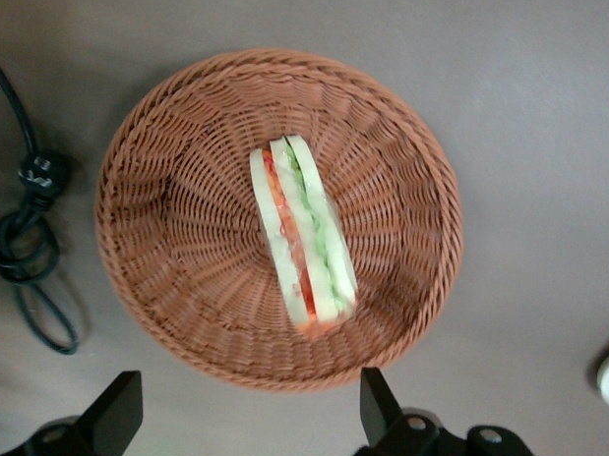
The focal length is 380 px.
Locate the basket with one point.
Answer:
[174,235]

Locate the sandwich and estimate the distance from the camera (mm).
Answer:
(303, 235), 258 mm

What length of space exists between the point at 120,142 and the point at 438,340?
1.133 ft

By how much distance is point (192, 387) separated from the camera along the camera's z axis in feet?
1.428

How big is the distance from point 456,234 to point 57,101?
35.1 centimetres

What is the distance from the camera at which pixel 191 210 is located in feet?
1.126

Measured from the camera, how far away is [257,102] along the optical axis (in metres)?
0.305

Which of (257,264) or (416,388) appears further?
(416,388)

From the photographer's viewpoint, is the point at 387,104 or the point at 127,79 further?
the point at 127,79

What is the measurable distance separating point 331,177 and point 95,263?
0.835ft

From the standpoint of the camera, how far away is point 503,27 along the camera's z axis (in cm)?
28.8

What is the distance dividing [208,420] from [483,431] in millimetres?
427

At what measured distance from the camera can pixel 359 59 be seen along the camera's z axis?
0.302 metres

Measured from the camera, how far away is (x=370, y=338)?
0.347m

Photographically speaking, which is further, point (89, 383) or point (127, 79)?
point (89, 383)

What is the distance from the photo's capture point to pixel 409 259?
1.094 feet

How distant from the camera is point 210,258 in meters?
0.357

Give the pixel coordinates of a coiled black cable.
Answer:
[28, 245]

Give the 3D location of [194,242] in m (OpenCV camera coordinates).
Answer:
(-0.102, 0.013, 0.354)

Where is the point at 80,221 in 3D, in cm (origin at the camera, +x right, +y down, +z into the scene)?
(-21.8, -0.6, 36.9)
